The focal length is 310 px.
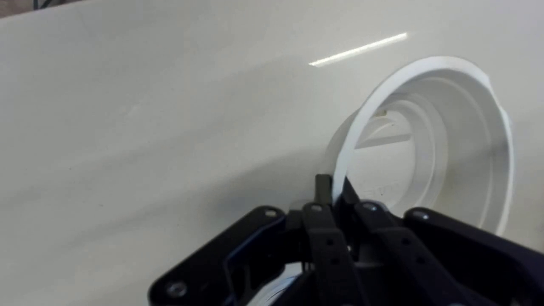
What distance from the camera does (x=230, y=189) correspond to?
9.55 inches

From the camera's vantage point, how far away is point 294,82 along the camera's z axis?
0.789 feet

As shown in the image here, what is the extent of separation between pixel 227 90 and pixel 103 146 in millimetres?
91

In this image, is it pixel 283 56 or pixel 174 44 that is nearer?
pixel 174 44

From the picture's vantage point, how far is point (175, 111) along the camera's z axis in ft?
0.705

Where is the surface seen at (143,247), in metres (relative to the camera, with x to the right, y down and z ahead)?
(-0.095, 0.068, 0.229)

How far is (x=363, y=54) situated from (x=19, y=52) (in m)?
0.232

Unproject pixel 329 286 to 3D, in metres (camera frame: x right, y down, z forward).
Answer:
(0.014, 0.032, 0.077)

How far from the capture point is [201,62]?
21.4 cm

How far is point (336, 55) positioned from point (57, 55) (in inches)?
7.48

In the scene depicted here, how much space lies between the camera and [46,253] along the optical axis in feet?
0.678

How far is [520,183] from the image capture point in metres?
0.367

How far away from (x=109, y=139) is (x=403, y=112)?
19.6 centimetres

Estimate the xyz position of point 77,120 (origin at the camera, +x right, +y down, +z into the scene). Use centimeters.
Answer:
(-12.3, -2.2, 19.6)

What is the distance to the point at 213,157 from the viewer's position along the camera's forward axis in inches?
9.12

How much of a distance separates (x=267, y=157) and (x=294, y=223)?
4.93 inches

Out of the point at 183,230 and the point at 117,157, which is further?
the point at 183,230

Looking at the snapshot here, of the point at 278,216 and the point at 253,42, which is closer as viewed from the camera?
the point at 278,216

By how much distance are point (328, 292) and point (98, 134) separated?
185mm

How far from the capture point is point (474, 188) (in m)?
0.212

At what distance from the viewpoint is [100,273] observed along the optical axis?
22.2 cm

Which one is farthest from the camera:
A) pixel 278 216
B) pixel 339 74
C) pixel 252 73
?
pixel 339 74

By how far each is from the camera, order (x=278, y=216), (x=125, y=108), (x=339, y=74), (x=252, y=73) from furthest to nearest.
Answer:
(x=339, y=74)
(x=252, y=73)
(x=125, y=108)
(x=278, y=216)
